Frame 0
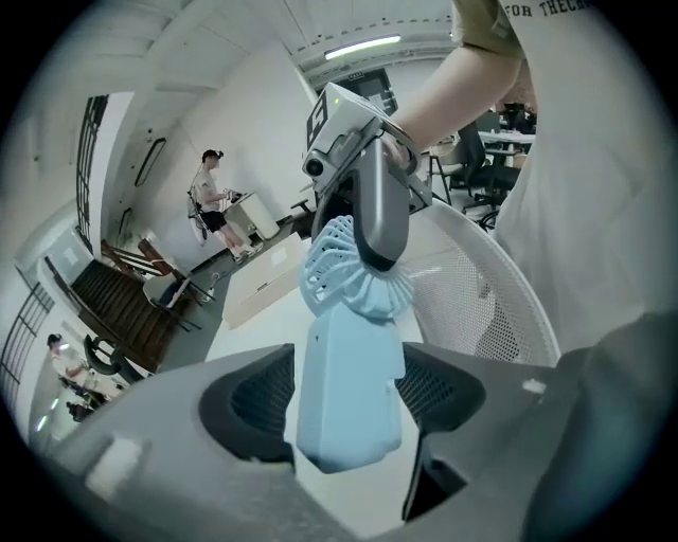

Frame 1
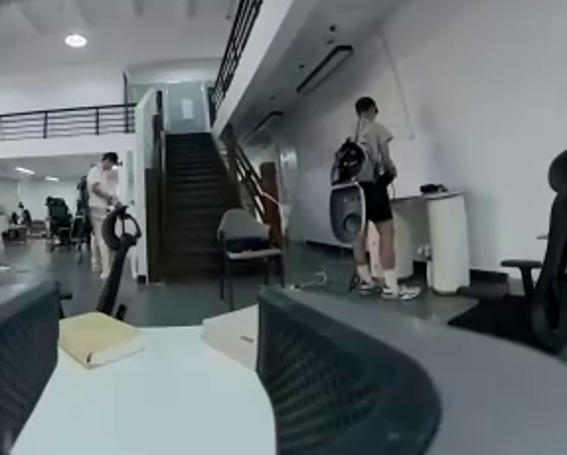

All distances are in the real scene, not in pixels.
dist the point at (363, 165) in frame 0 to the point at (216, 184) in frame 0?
roughly 125.8 in
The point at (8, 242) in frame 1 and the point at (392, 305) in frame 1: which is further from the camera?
the point at (8, 242) in frame 1
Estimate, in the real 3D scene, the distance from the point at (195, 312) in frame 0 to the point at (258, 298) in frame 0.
roughly 92.5 in
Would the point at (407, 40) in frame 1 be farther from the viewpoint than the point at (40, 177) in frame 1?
no
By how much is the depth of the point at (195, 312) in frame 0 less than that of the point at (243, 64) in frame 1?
66.7 in
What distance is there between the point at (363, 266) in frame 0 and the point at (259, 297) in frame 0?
roughly 16.6 in
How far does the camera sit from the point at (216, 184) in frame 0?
roughly 83.0 in
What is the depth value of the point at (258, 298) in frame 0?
roughly 16.3 in
